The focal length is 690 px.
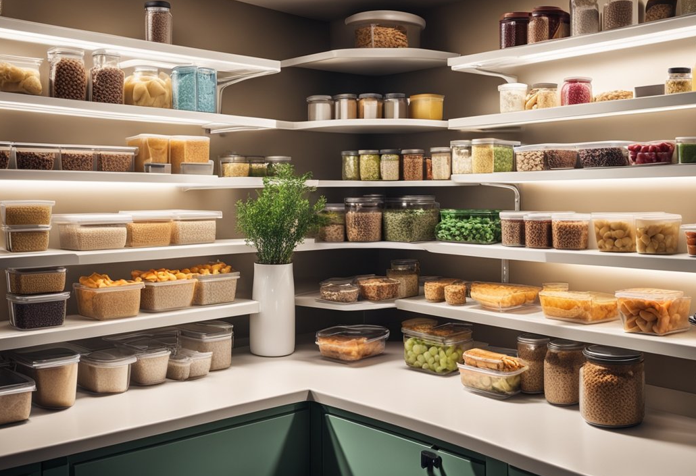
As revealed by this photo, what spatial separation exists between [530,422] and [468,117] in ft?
5.03

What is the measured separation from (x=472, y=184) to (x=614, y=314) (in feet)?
3.08

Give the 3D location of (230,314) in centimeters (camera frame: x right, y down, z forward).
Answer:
(-51, 34, 300)

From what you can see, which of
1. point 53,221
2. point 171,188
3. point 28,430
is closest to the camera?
point 28,430

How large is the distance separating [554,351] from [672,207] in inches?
28.0

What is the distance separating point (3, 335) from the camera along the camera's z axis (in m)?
2.34

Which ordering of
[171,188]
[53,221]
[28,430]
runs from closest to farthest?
[28,430] → [53,221] → [171,188]

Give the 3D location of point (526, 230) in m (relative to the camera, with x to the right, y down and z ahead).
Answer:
(0.71, -0.03, 2.74)

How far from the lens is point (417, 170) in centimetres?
329

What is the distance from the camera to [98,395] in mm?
2604

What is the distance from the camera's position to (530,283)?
3136 millimetres

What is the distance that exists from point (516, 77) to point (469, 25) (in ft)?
1.41

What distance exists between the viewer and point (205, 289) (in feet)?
9.66

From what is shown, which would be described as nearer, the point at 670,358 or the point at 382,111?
the point at 670,358

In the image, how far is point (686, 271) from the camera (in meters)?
2.21

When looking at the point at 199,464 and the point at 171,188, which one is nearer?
the point at 199,464

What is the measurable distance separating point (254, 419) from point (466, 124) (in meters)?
1.50

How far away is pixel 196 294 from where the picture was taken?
297 centimetres

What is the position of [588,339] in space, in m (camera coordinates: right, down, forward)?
(0.86, 0.36, 2.44)

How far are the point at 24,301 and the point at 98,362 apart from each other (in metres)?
0.36

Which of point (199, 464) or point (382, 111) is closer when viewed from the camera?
point (199, 464)

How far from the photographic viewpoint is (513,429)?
2.26m

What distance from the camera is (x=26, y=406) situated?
231 centimetres
